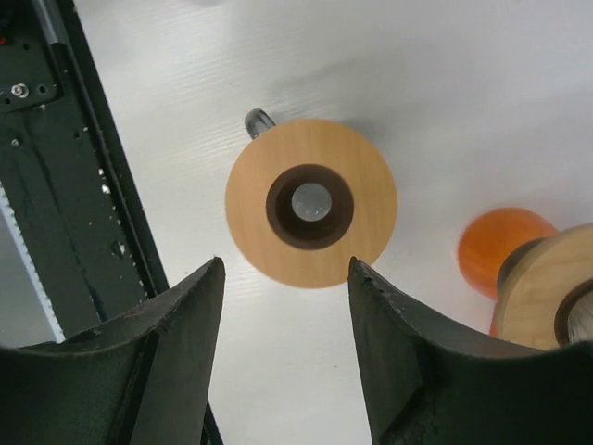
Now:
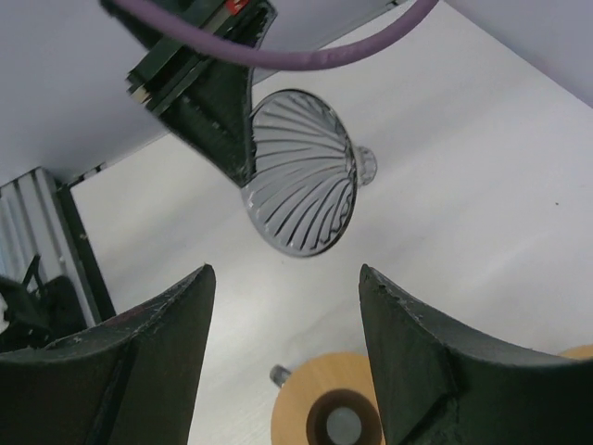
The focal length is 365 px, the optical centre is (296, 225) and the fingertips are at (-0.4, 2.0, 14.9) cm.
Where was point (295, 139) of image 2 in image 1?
out of view
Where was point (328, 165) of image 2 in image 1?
out of view
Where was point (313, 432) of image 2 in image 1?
[274, 202]
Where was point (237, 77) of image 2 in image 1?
out of view
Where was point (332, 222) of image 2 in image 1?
out of view
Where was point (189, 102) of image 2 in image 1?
out of view
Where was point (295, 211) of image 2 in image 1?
out of view
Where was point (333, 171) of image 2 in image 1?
out of view
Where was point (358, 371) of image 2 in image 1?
[350, 152]
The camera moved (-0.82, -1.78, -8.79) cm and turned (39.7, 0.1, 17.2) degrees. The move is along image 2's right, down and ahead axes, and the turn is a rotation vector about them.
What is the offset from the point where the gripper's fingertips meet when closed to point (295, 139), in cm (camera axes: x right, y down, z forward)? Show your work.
Same point in image 1: out of view, so can't triangulate
Estimated depth ~ 25.3 cm
Right of the camera = (x - centre x) * depth / focal length = (295 - 296) * 25.3 / 365 = -0.1 cm
Down from the camera = (y - centre y) * depth / focal length = (139 - 225) * 25.3 / 365 = -6.0 cm
From the fingertips = (right, down, depth) - fingertips = (-0.1, -6.0, 25.3) - (-0.4, 2.0, 14.9) = (0.3, -8.0, 10.4) cm
Would the fingertips close on that exact spot? no
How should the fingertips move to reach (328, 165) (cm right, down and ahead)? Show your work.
Same point in image 1: out of view, so can't triangulate
Estimated depth ~ 25.0 cm
Right of the camera = (x - centre x) * depth / focal length = (328 - 296) * 25.0 / 365 = 2.2 cm
Down from the camera = (y - centre y) * depth / focal length = (165 - 225) * 25.0 / 365 = -4.1 cm
From the fingertips = (right, down, depth) - fingertips = (2.2, -4.1, 25.0) - (-0.4, 2.0, 14.9) = (2.6, -6.1, 10.1) cm
Would the fingertips close on that exact spot? no
